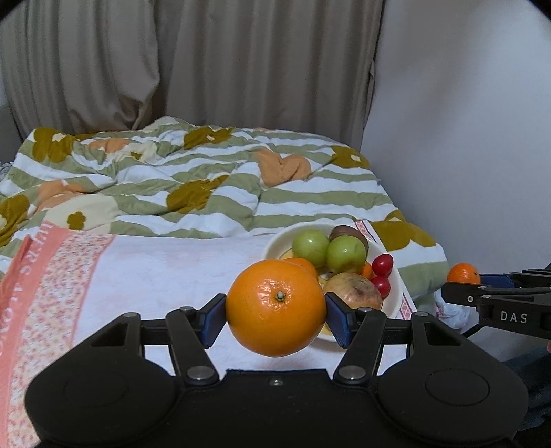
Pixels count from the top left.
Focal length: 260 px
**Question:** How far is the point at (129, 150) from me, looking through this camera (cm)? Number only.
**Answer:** 89.4

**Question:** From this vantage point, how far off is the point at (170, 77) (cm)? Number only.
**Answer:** 102.6

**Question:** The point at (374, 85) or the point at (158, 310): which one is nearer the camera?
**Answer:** point at (158, 310)

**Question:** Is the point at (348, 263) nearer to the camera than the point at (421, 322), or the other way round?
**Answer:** point at (421, 322)

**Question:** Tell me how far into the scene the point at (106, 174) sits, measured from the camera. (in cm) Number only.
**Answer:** 78.1

